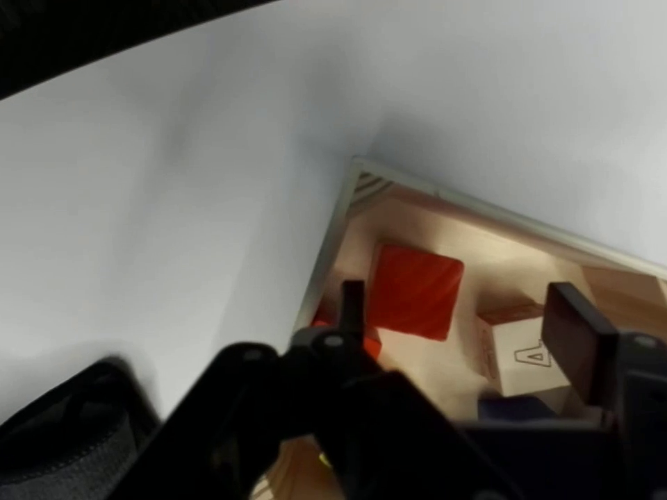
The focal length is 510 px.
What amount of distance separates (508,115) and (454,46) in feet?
0.13

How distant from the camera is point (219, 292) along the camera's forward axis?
0.792 feet

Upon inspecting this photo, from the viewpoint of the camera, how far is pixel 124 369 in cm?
24.4

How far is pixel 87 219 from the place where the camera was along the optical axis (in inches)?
9.54

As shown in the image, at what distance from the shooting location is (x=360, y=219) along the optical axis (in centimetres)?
23.6

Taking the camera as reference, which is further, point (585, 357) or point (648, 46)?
point (648, 46)

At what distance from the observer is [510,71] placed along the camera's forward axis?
23.3 centimetres

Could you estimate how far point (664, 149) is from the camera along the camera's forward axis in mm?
232

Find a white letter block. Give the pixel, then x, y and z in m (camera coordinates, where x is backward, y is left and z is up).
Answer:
[529,357], at (-0.203, -0.080, -0.044)

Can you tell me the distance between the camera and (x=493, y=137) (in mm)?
235

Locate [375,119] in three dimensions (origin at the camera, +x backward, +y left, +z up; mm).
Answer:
(-236, -20, 61)

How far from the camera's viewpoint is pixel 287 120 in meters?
0.24

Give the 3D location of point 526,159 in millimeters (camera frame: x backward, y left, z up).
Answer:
(-234, -90, 42)

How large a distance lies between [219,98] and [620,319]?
0.665 feet

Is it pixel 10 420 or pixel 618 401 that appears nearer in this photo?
pixel 618 401

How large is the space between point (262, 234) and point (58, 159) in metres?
0.10

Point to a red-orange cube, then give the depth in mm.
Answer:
[416, 290], 204 mm

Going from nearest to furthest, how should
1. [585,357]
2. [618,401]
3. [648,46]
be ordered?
[618,401] < [585,357] < [648,46]

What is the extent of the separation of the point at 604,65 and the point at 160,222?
21.9 cm
